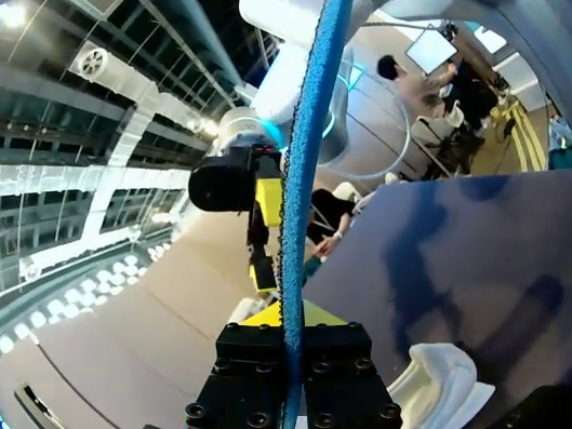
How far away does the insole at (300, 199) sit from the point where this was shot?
About 0.06 meters.
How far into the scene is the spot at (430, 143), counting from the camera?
About 1.70 meters.
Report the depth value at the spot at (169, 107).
About 4.22 meters.
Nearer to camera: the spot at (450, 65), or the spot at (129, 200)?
The spot at (450, 65).
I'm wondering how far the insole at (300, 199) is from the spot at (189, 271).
About 2.71 meters.
